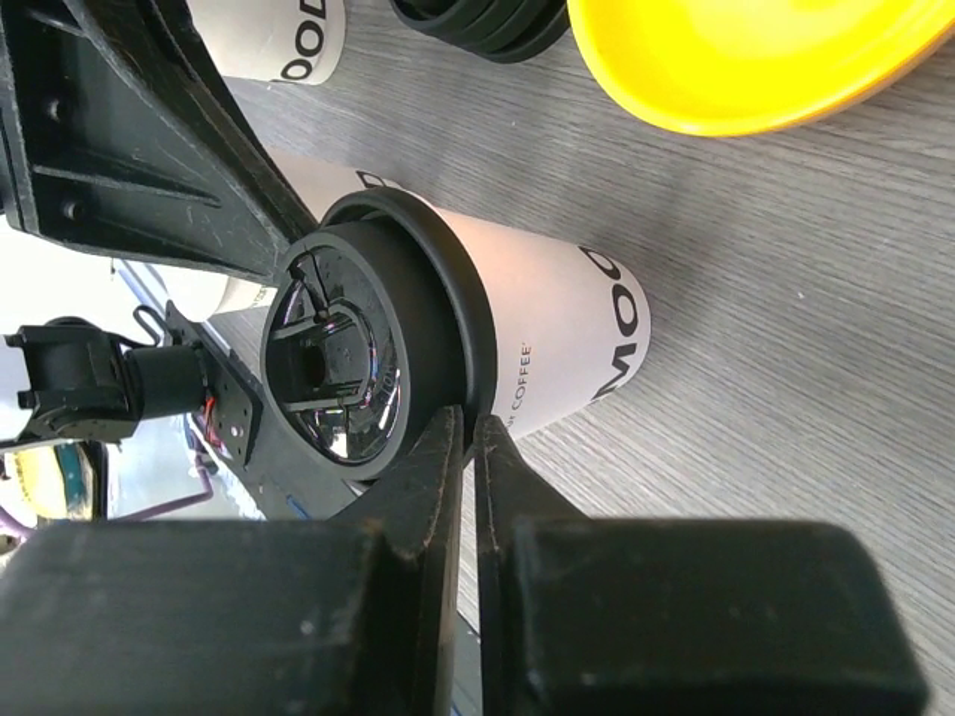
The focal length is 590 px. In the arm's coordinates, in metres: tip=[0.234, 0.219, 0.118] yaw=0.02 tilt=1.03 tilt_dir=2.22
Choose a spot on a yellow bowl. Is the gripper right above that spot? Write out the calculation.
Yellow bowl: pixel (708, 67)
Spot straight below the gripper: (551, 409)
Gap right in the image: about 0.027 m
Gap up in the image: about 0.101 m
Image right, in the arm's axes = (cos(yaw), sin(yaw)) = (cos(0.02), sin(0.02)) = (1.000, 0.020)
Image up, in the arm's axes = (-sin(yaw), cos(yaw)) = (-0.020, 1.000)
Move = gap right * image right + gap up * image up = 0.027 * (1.000, 0.020) + 0.101 * (-0.020, 1.000) = (0.025, 0.102) m
New position = tip + move = (0.234, 0.219) + (0.025, 0.102) = (0.259, 0.321) m
Length of the move = sqrt(0.025^2 + 0.102^2) = 0.105 m
Lined up (within 0.02 m)? 0.105 >= 0.02, so no
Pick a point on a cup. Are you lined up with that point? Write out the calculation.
Cup: pixel (290, 41)
Spot straight below the gripper: (551, 409)
Gap right in the image: about -0.213 m
Gap up in the image: about 0.175 m
Image right, in the arm's axes = (cos(yaw), sin(yaw)) = (cos(0.02), sin(0.02)) = (1.000, 0.020)
Image up, in the arm's axes = (-sin(yaw), cos(yaw)) = (-0.020, 1.000)
Move = gap right * image right + gap up * image up = -0.213 * (1.000, 0.020) + 0.175 * (-0.020, 1.000) = (-0.216, 0.171) m
New position = tip + move = (0.234, 0.219) + (-0.216, 0.171) = (0.018, 0.390) m
Length of the move = sqrt((-0.216)^2 + 0.171^2) = 0.275 m
Lined up (within 0.02 m)? 0.275 >= 0.02, so no
